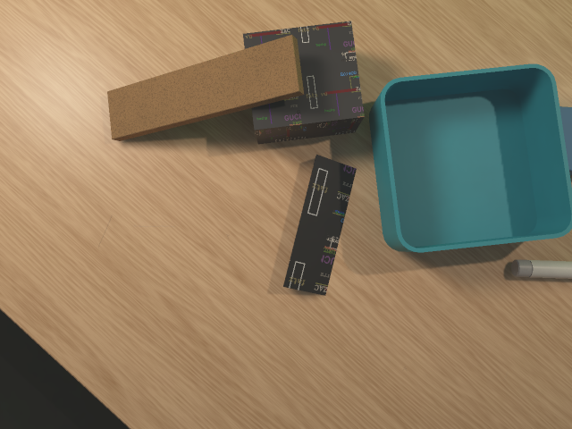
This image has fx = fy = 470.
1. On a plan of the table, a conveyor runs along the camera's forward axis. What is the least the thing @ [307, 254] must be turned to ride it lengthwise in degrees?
15
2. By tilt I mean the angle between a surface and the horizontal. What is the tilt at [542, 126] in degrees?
90
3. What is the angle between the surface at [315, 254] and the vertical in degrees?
64
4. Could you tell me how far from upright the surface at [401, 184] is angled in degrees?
90
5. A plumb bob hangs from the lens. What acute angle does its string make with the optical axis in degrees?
4
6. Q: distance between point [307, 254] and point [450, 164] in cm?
18.4
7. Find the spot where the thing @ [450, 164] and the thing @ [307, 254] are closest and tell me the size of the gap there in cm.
2.0
